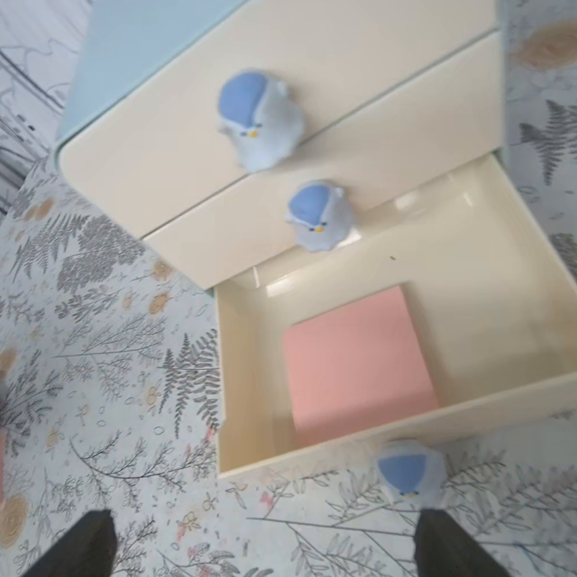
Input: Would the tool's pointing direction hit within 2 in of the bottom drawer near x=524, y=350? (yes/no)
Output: No.
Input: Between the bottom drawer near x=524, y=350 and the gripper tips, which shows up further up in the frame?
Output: The bottom drawer near x=524, y=350.
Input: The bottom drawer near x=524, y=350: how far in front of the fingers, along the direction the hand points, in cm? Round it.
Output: 10 cm.
